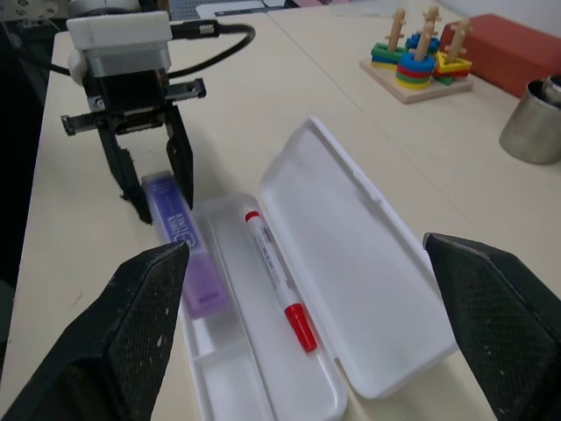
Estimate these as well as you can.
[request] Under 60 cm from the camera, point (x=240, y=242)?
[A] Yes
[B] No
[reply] A
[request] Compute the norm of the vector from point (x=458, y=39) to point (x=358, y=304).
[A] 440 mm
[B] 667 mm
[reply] A
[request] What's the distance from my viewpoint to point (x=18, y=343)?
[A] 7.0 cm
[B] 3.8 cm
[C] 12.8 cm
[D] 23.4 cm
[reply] D
